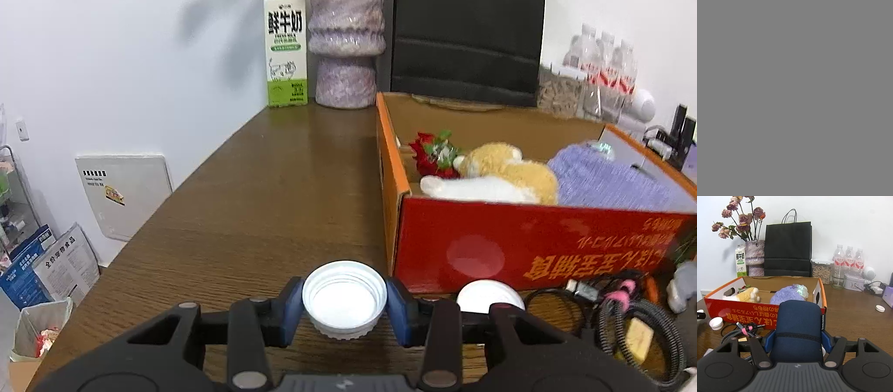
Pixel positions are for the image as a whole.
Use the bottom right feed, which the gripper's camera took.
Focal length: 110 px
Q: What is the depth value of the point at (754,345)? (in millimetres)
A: around 76 mm
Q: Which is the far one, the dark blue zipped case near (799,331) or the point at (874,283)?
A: the point at (874,283)
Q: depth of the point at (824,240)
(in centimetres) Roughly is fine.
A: around 60 cm
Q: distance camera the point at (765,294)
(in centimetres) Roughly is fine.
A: around 45 cm
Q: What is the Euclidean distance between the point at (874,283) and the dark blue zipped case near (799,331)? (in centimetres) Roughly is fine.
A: around 70 cm
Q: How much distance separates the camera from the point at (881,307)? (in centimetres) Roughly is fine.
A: around 34 cm
